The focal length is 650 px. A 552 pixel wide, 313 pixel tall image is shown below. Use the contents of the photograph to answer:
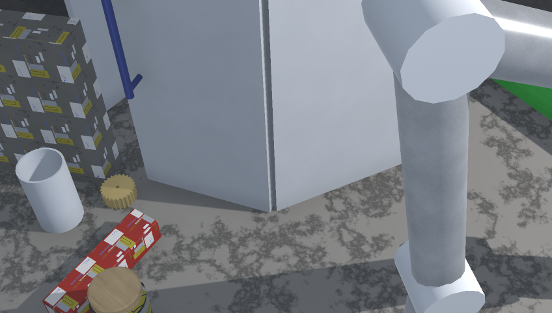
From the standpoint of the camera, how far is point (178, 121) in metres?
0.89

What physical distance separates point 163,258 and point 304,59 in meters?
0.35

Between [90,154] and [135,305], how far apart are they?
30.1 cm

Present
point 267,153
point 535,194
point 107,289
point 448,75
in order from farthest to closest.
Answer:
point 535,194
point 267,153
point 107,289
point 448,75

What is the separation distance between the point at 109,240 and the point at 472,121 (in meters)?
0.61

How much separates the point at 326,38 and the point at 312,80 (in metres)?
0.06

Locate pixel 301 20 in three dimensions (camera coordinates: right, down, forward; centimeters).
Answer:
(2.9, -15.5, 74.5)

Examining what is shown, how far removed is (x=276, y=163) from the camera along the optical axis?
89.7cm

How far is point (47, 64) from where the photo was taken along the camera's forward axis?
0.85m

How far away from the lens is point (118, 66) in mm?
801

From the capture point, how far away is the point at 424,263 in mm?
611

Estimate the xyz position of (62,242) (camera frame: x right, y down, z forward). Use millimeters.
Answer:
(-308, 124, 942)

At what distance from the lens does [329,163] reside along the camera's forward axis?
0.95 metres

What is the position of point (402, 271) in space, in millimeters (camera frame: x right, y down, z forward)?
(131, 119, 677)

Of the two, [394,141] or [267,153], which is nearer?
[267,153]

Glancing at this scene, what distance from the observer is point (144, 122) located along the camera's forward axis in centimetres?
92.0

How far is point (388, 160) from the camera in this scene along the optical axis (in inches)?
39.72

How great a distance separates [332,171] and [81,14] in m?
0.45

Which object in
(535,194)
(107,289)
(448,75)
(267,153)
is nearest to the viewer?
(448,75)

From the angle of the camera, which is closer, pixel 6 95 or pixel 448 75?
pixel 448 75

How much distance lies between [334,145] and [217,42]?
0.25 metres

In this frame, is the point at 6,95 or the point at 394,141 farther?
the point at 394,141

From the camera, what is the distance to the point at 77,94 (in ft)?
2.87
